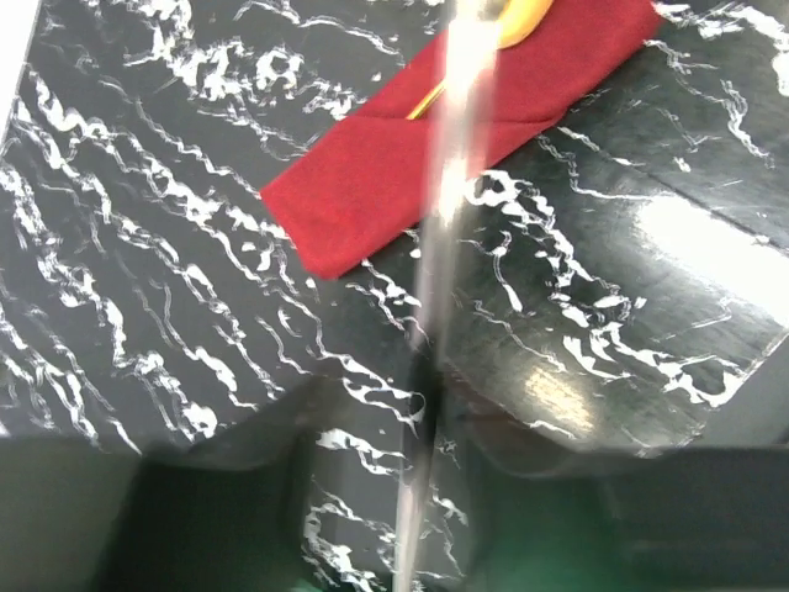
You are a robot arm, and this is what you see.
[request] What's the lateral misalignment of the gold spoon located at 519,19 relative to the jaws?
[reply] 7.0 cm to the right.
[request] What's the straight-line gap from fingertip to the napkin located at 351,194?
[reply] The napkin located at 351,194 is 19.8 cm away.
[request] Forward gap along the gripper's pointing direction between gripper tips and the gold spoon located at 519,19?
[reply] 21.2 cm ahead.
